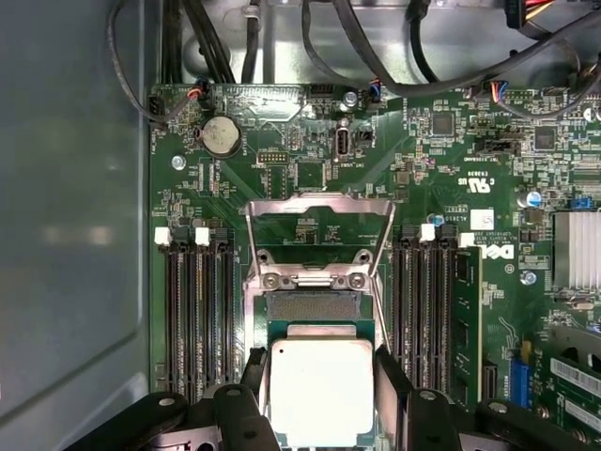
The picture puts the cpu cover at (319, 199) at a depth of 0.203 m.
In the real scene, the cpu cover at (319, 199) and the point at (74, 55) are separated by 0.125 m, point to point.
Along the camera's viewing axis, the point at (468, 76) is 0.197 m out.
